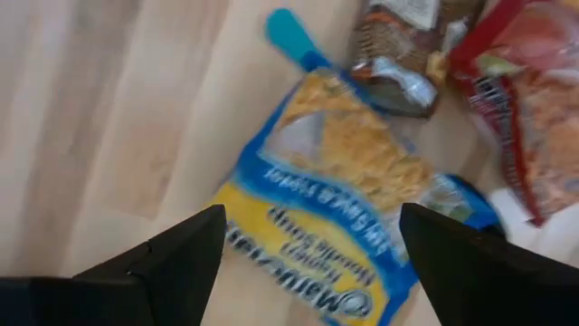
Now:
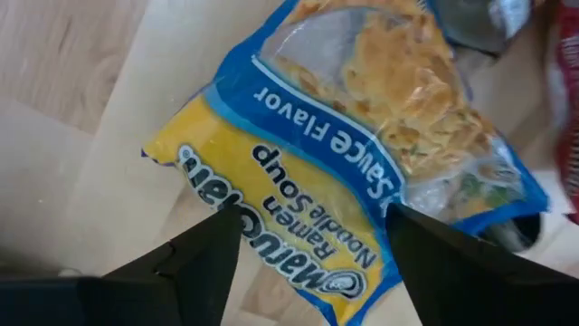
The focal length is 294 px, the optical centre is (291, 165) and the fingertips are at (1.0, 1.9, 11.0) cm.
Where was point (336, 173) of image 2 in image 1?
[326, 217]
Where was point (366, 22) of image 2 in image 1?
[326, 119]
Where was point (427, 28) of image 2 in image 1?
[364, 115]
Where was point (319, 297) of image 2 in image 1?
[341, 321]
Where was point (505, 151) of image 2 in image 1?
[446, 180]
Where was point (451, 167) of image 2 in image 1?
[412, 197]
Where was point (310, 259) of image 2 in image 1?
[325, 285]
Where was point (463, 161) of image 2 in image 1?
[419, 192]
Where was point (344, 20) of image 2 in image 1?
[311, 120]
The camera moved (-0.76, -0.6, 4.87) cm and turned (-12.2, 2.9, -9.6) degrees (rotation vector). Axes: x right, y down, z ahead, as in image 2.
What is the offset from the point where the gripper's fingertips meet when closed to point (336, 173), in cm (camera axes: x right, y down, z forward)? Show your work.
Same point in image 1: (326, 217)
Lens distortion: small
Without the rotation = (326, 217) rotated by (12.2, -2.9, 9.6) degrees = (307, 158)
Disparity in x = 307 - 336 = -29 px
Pixels from centre = 307 - 291 = 16 px
Depth = (focal length · move right - pixels from centre · move ahead) / disparity = (294 · (-0.76) - 16 · 4.87) / (-29) = (-223.44 - 77.92) / (-29) = -301.36 / (-29) = 10.4 cm
Right of the camera = (x - centre x) · depth / focal length = (336 - 291) · 10.4 / 294 = 1.6 cm
Down from the camera = (y - centre y) · depth / focal length = (173 - 165) · 10.4 / 294 = 0.3 cm
Offset = (right, down, depth) - fingertips = (1.6, 0.3, 10.4) - (1.0, 1.9, 11.0) = (0.6, -1.6, -0.6) cm
If I closed now, would that point be between the fingertips? maybe
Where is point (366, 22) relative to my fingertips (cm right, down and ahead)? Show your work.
Same point in image 1: (326, 119)
Lens distortion: small
Without the rotation = (326, 119) rotated by (12.2, -2.9, 9.6) degrees = (325, 58)
Disparity in x = 325 - 366 = -41 px
Pixels from centre = 325 - 291 = 34 px
Depth = (focal length · move right - pixels from centre · move ahead) / disparity = (294 · (-0.76) - 34 · 4.87) / (-41) = (-223.44 - 165.58) / (-41) = -389.02 / (-41) = 9.5 cm
Right of the camera = (x - centre x) · depth / focal length = (366 - 291) · 9.5 / 294 = 2.4 cm
Down from the camera = (y - centre y) · depth / focal length = (22 - 165) · 9.5 / 294 = -4.6 cm
Offset = (right, down, depth) - fingertips = (2.4, -4.6, 9.5) - (1.0, 1.9, 11.0) = (1.4, -6.5, -1.5) cm
If I closed now, would that point be between the fingertips? no
